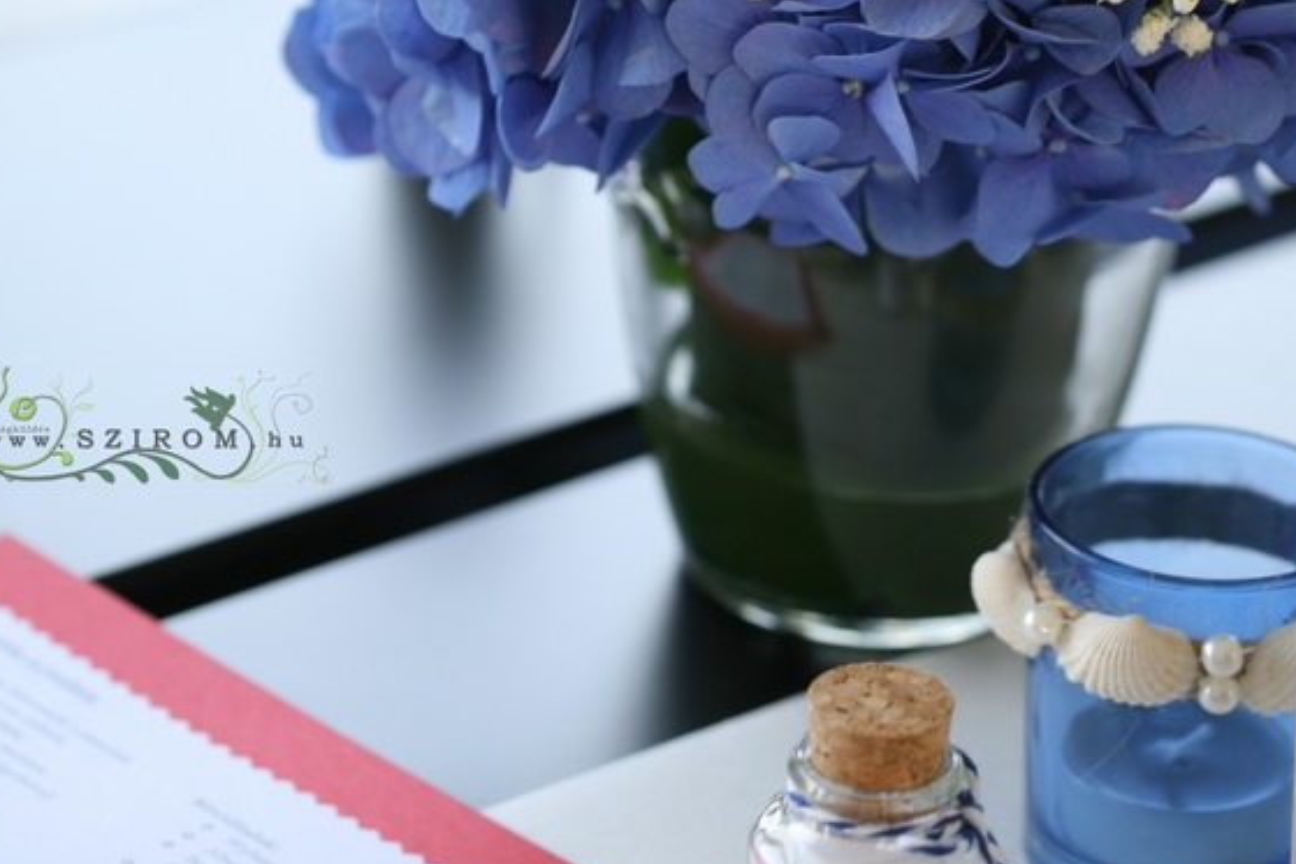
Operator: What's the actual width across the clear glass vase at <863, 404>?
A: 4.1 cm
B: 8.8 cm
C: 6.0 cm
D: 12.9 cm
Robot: B
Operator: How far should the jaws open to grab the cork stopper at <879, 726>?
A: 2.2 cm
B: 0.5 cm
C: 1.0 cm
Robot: A
